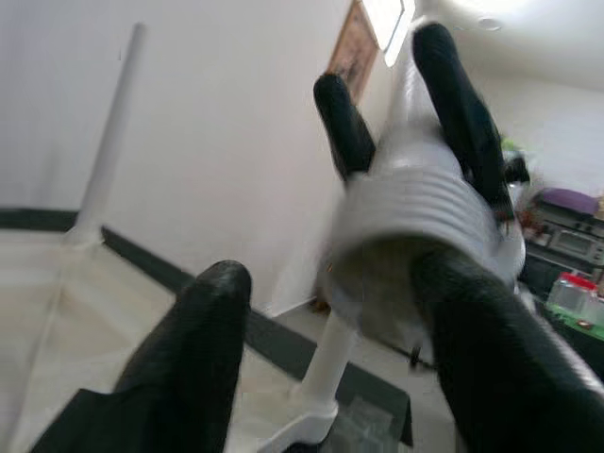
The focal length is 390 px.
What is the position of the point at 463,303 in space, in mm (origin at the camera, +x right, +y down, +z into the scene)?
(31, 15, 76)

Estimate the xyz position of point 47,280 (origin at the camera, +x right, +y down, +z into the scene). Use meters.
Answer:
(-0.317, 0.068, 0.468)

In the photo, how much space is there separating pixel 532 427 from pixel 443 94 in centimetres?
12.2

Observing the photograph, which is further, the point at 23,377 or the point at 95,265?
the point at 95,265

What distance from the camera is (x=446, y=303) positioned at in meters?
0.081

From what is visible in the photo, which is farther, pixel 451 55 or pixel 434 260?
pixel 451 55

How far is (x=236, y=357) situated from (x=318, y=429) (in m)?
0.368

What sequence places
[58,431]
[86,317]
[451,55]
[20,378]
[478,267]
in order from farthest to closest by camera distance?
[86,317] → [20,378] → [451,55] → [478,267] → [58,431]

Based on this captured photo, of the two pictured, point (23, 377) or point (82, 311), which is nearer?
point (23, 377)

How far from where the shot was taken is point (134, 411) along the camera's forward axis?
62mm

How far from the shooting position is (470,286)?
0.077m

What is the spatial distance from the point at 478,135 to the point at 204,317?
130mm

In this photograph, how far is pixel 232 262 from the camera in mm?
103

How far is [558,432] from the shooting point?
63 millimetres

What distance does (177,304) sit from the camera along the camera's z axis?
0.077 meters

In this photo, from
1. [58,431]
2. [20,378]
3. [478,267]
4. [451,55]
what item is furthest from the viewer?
[20,378]

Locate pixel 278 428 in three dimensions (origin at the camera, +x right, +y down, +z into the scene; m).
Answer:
(-0.028, 0.199, 0.375)

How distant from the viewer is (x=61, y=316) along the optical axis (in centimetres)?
41.3

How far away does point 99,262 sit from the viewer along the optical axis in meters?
0.562

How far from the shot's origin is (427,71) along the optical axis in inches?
5.96

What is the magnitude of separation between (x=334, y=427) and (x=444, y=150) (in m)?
0.405

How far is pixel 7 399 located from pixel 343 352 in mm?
319

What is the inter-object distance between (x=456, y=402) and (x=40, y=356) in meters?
0.391
